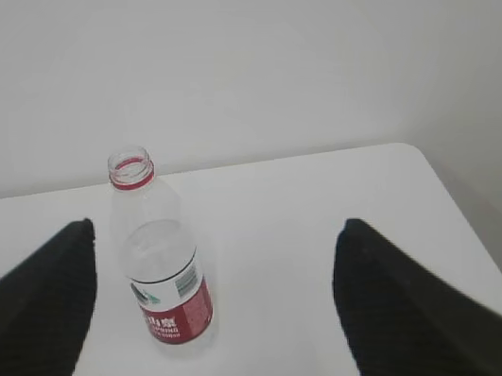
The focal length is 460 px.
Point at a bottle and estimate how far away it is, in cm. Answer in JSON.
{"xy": [162, 267], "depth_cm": 35.1}
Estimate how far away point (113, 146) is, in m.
0.64
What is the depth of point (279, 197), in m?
0.58
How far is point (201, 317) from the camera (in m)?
0.40
